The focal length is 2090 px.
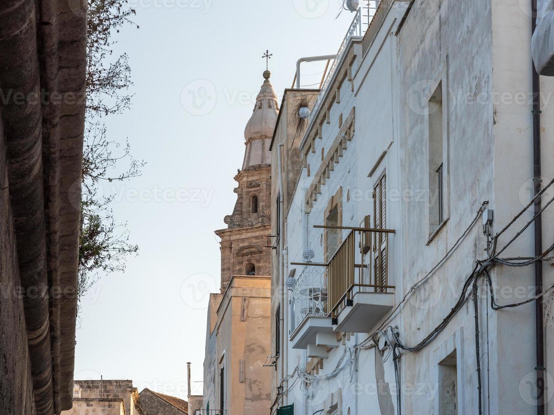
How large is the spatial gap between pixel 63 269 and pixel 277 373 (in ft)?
105

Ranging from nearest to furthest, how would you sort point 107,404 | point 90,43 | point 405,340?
1. point 90,43
2. point 405,340
3. point 107,404

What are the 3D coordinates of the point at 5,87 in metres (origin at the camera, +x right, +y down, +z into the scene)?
(-1.02, -0.45, 7.84)

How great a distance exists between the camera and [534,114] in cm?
2007

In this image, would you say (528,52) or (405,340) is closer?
(528,52)

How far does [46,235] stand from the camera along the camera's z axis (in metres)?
11.8

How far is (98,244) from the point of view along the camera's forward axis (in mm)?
23086

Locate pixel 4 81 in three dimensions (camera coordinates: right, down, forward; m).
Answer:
(-1.01, -0.47, 7.77)

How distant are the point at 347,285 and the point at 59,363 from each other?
9.80 metres

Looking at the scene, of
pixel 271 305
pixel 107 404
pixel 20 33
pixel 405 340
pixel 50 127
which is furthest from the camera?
pixel 107 404

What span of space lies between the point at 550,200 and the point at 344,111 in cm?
1491

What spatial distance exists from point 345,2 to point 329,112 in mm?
3890

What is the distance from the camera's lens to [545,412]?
18.5 meters

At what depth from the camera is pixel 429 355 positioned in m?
23.6

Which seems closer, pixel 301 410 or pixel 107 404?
pixel 301 410

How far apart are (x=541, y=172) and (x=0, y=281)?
11.4 meters

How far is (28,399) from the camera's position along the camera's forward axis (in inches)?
634

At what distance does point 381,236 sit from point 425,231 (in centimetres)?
330

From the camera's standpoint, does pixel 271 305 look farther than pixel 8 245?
Yes

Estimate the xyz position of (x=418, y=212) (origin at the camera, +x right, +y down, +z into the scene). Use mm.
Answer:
(1697, 63, 24962)

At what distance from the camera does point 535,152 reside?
19.8 m

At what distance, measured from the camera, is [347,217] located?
32.6 m

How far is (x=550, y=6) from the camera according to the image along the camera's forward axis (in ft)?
50.8
